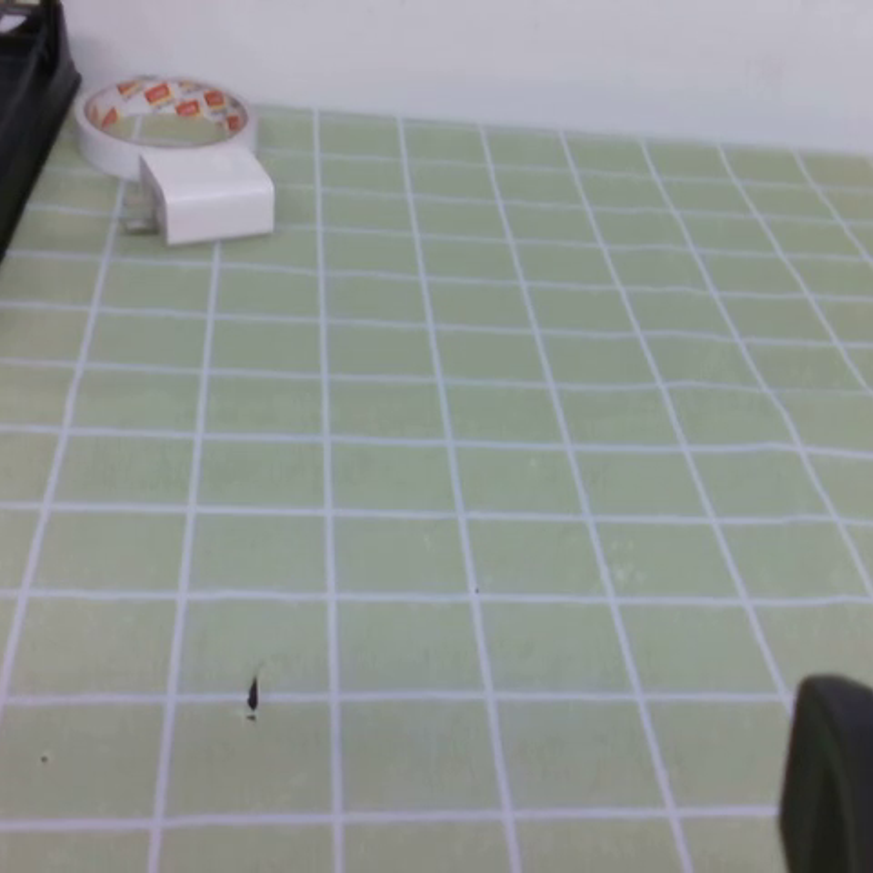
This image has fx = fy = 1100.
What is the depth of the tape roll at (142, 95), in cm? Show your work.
True span ~ 9.4 cm
Opposite edges: (78, 142), (242, 101)
Apparent span = sqrt((242 - 78)**2 + (142 - 101)**2) = 169 px
Distance = focal length * true span / apparent span = 1100 * 9.4 / 169 = 61.2 cm
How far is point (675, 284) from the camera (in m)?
0.563
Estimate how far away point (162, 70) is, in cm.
64.6
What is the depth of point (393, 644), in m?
0.364
